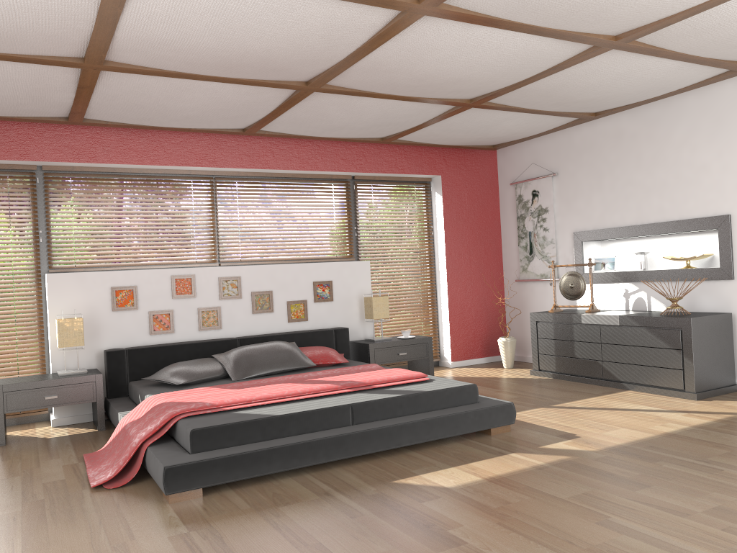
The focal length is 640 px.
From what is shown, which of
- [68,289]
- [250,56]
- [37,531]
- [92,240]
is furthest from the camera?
[92,240]

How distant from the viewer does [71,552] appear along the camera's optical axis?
8.37 ft

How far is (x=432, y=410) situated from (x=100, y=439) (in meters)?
2.36

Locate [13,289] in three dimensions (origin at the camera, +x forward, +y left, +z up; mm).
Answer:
(5140, 2860, -107)

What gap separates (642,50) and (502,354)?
352 cm

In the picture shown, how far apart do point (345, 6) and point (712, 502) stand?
9.21 ft

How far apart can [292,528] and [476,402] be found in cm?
178

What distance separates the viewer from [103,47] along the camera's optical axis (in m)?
3.48

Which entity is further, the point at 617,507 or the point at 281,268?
the point at 281,268

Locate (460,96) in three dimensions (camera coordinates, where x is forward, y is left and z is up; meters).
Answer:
(4.90, -0.71, 1.38)

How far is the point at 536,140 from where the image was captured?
678 centimetres

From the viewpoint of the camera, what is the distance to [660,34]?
3.78 m

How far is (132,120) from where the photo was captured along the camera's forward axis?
16.4 feet

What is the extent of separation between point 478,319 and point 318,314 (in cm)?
202

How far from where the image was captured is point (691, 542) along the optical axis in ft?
7.68

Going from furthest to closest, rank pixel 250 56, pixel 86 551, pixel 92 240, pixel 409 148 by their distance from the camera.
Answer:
1. pixel 409 148
2. pixel 92 240
3. pixel 250 56
4. pixel 86 551

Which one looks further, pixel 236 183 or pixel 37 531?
pixel 236 183

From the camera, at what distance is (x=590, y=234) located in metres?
6.18

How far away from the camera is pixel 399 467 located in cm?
344

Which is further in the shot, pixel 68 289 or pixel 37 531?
pixel 68 289

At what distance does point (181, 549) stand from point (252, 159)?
13.3 ft

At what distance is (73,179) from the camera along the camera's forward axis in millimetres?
5365

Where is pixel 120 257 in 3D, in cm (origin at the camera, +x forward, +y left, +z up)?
(553, 215, 17)
